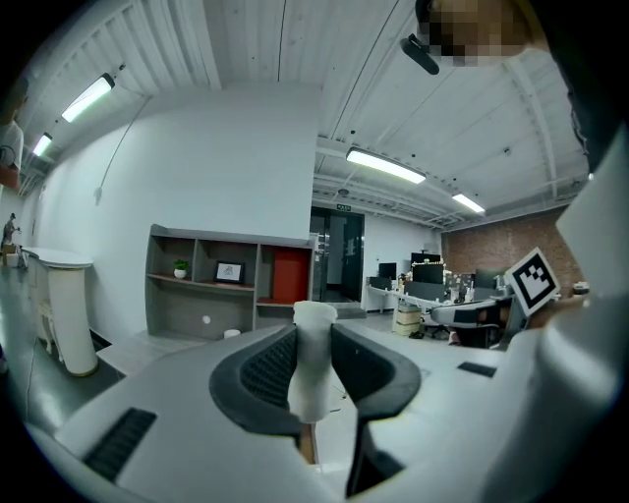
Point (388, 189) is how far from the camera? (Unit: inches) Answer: 110.7 inches.
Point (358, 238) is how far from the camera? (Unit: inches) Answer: 159.3 inches.
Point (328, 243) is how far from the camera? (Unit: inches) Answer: 155.2 inches.
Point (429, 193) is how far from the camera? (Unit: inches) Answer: 107.4 inches.
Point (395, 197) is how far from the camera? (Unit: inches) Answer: 117.7 inches.
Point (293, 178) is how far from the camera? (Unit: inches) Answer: 34.7 inches.
